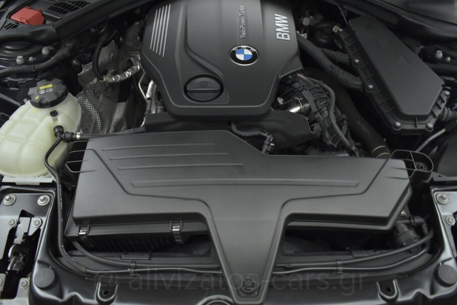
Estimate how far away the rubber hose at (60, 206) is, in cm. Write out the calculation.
Opposite edges: (54, 141), (81, 273)
Physical size ≈ 26.0 cm
Size in the image = √((81 - 54)² + (273 - 141)²) = 135 px
Focal length ≈ 390 px
Distance from the camera = focal length · physical size / size in the image = 390 · 26.0 / 135 = 75.1 cm
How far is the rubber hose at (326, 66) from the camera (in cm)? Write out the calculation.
Opposite edges: (297, 41), (362, 90)
Physical size ≈ 20.7 cm
Size in the image = √((362 - 297)² + (90 - 41)²) = 81 px
Distance from the camera = focal length · physical size / size in the image = 390 · 20.7 / 81 = 99.7 cm
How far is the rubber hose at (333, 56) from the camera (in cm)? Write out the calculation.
Opposite edges: (322, 51), (349, 57)
Physical size ≈ 6.9 cm
Size in the image = √((349 - 322)² + (57 - 51)²) = 28 px
Distance from the camera = focal length · physical size / size in the image = 390 · 6.9 / 28 = 96.1 cm
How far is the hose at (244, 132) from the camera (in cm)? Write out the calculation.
Opposite edges: (230, 125), (262, 135)
Physical size ≈ 7.4 cm
Size in the image = √((262 - 230)² + (135 - 125)²) = 34 px
Distance from the camera = focal length · physical size / size in the image = 390 · 7.4 / 34 = 84.9 cm
